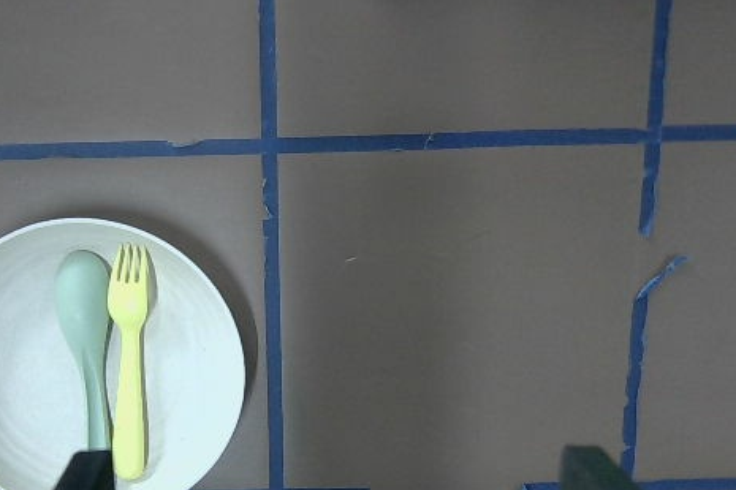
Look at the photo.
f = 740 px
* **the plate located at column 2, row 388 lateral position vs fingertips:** left: 20 centimeters
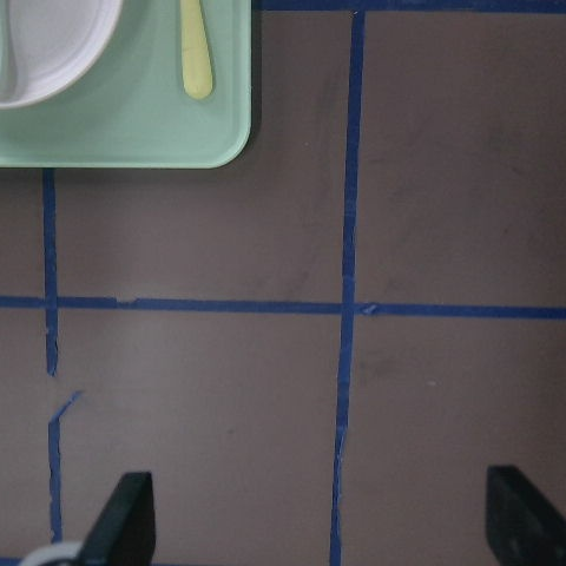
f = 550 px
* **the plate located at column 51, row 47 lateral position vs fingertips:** left: 19 centimeters
